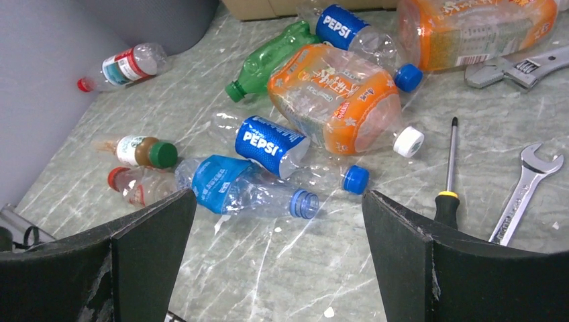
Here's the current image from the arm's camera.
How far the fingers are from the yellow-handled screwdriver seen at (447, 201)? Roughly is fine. 202 millimeters.
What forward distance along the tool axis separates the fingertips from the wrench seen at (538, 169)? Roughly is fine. 87 millimeters.
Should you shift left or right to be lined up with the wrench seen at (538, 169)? Right.
